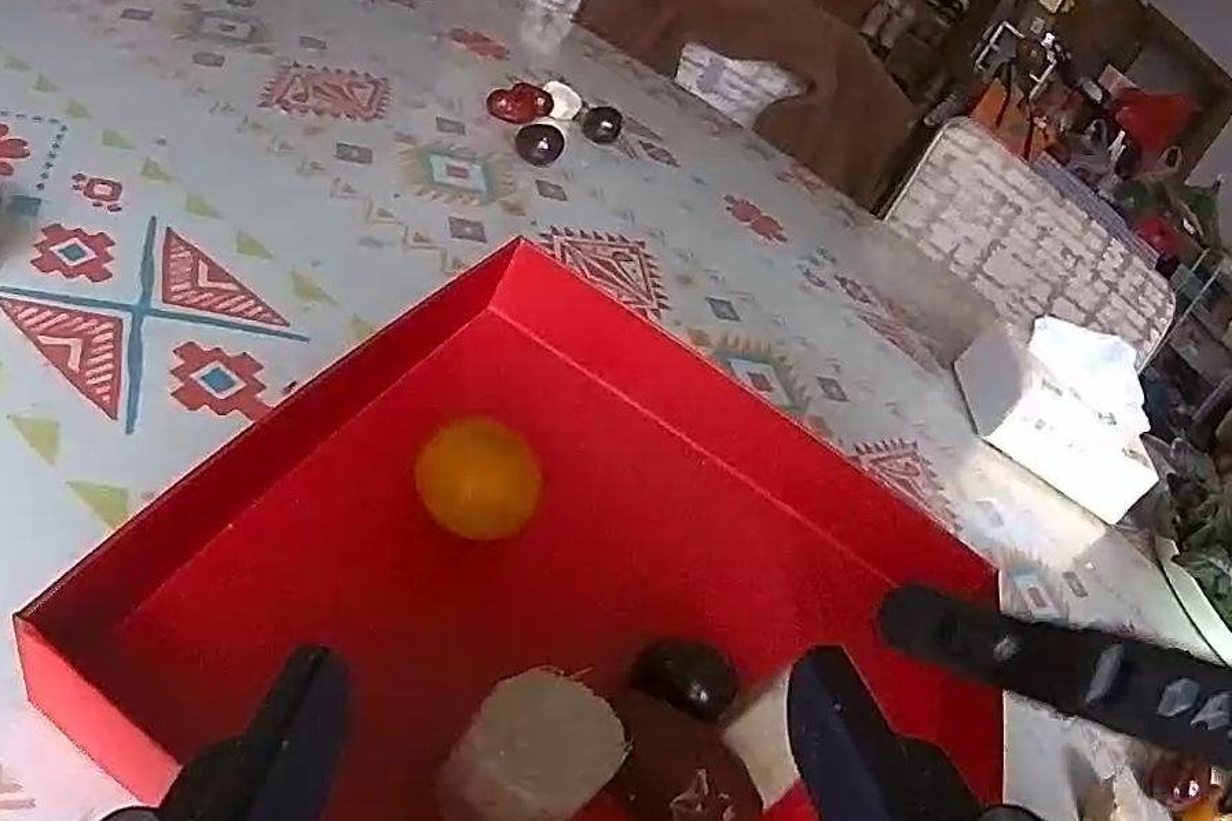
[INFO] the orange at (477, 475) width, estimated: 3.6 centimetres
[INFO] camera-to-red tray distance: 30.4 centimetres
